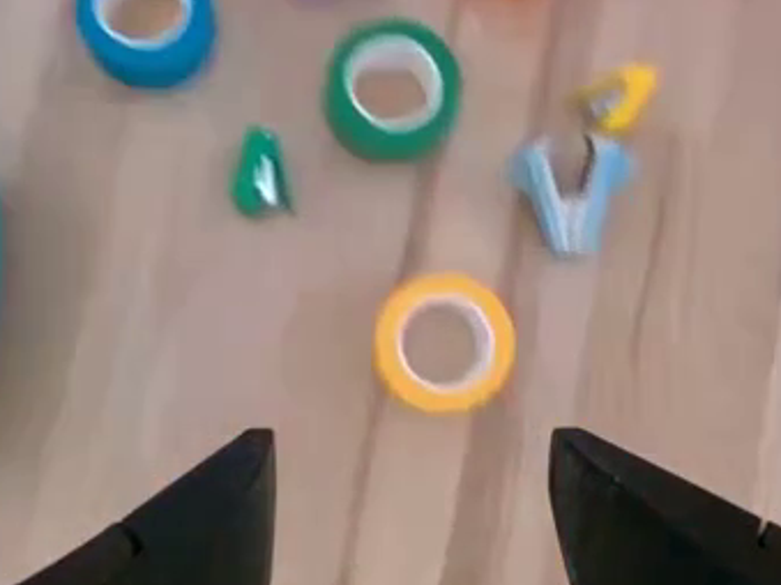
Input: With the blue tape at 153,63 as the goal, is the required motion of the green tape at 392,42 to the left or to the right in the image?
Output: Left
Input: With the gripper camera view in mind, would the green tape at 392,42 be narrower than 140 millimetres? Return a boolean.
Output: True
